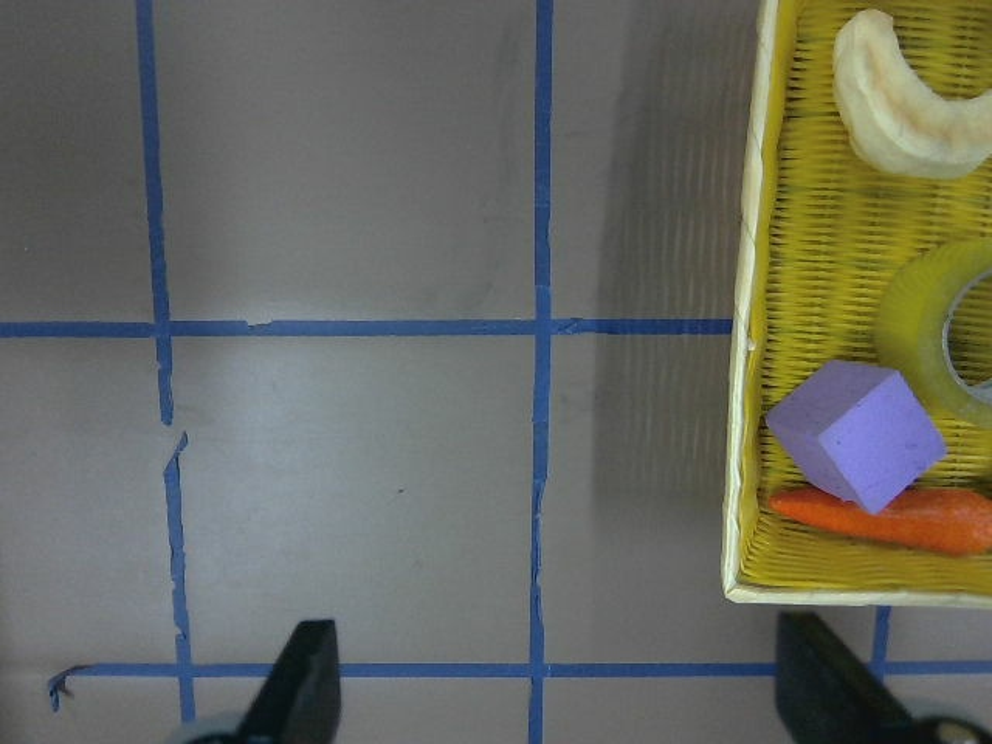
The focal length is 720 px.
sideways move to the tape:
right 9.0 inches
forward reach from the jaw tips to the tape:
10.4 inches
